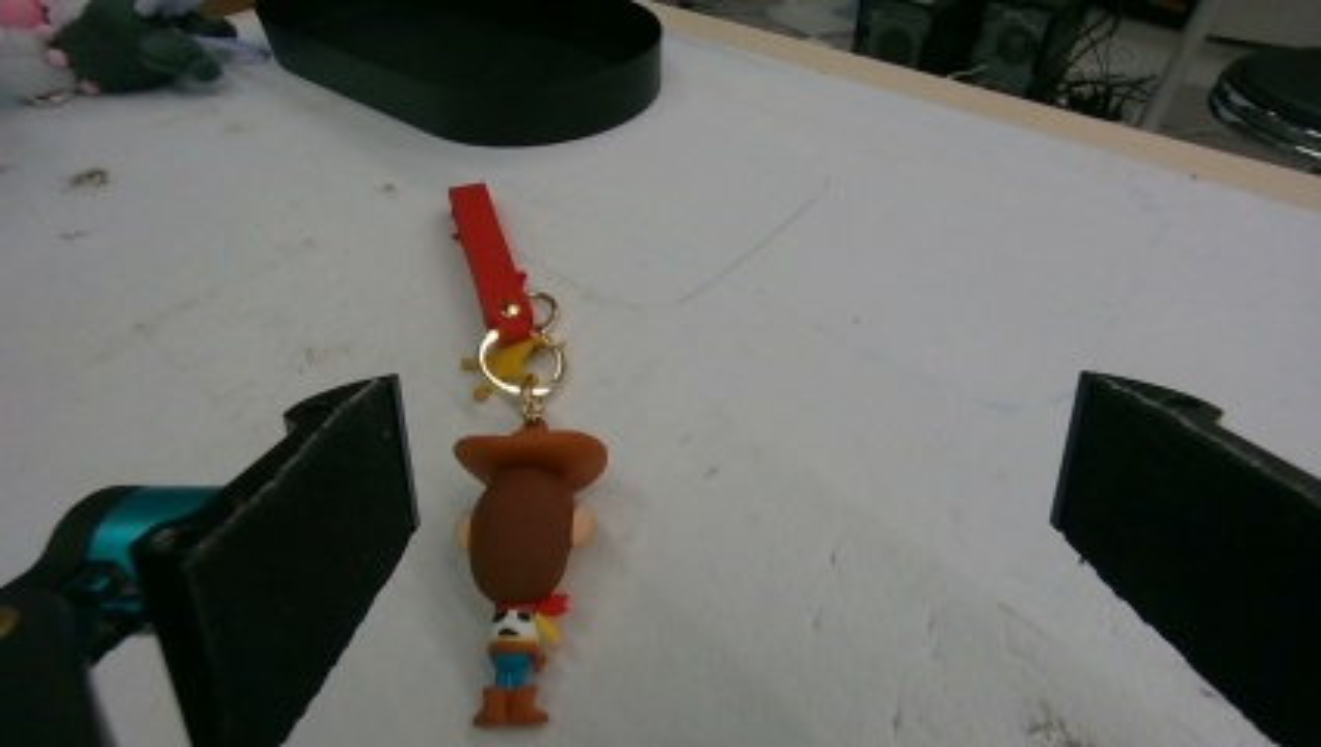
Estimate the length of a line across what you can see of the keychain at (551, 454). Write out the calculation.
Physical size ≈ 3.9 cm
Edges: (454, 456), (604, 453)
Size in the image = √((604 - 454)² + (456 - 453)²) = 150 px
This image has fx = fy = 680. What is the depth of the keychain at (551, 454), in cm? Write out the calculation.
Distance from the camera = focal length · physical size / size in the image = 680 · 3.9 / 150 = 17.7 cm
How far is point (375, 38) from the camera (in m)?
0.461
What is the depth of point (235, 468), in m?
0.206
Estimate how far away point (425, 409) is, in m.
0.221
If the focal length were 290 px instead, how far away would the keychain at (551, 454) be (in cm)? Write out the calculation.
Distance from the camera = focal length · physical size / size in the image = 290 · 3.9 / 150 = 7.5 cm
